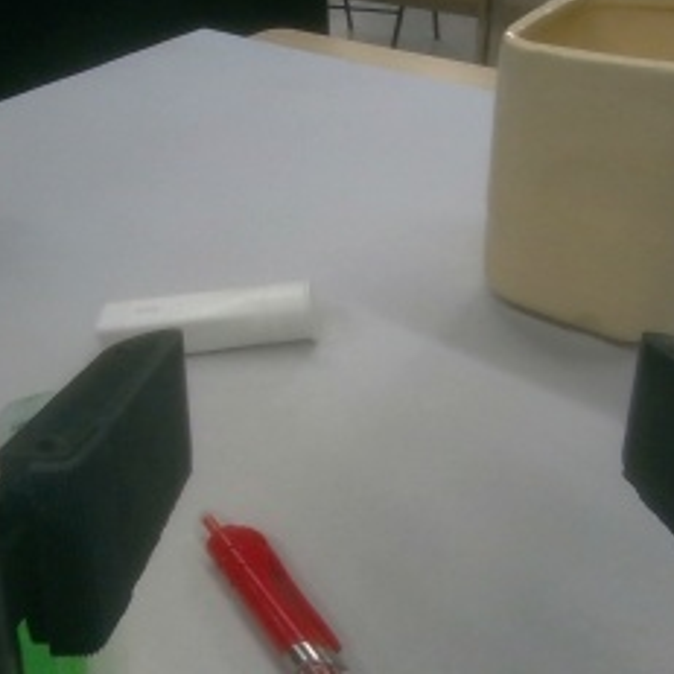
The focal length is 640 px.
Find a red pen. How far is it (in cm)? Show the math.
Pixel: (304, 643)
Endpoints: (250, 609), (291, 580)
Apparent span = √((291 − 250)² + (609 − 580)²) = 50 px
True span ≈ 1.3 cm
Depth = focal length × true span ÷ apparent span = 640 × 1.3 ÷ 50 = 16.6 cm
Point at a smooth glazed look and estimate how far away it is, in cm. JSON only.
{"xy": [640, 68], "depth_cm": 18.9}
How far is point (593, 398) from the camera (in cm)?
23.4
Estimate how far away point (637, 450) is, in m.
0.096
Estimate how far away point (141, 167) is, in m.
0.405
